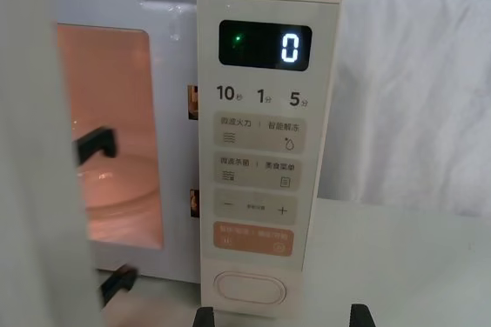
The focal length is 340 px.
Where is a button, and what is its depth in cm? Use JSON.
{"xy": [234, 286], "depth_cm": 27.3}
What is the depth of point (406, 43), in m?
0.497
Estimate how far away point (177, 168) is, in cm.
23.5
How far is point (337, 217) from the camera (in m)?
0.480
